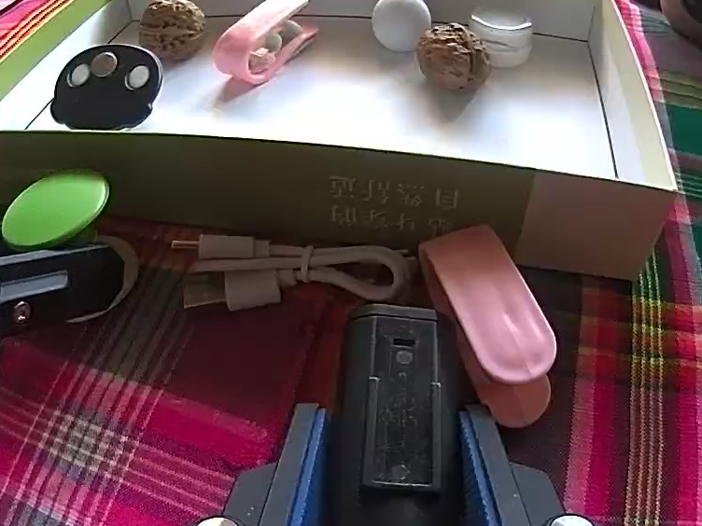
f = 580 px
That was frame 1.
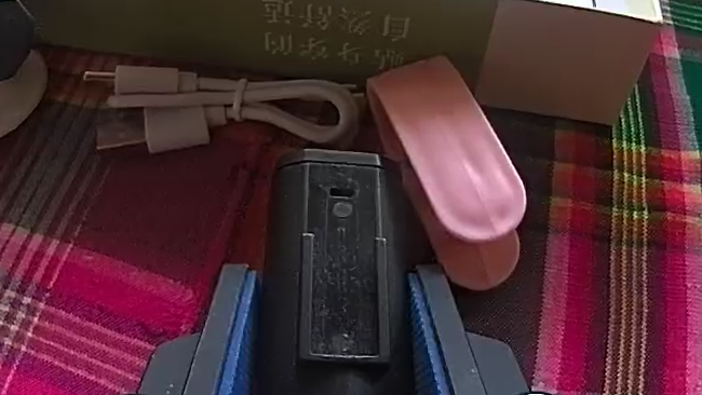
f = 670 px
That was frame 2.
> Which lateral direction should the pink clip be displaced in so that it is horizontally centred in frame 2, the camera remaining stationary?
left
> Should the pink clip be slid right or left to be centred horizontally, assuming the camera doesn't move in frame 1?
left
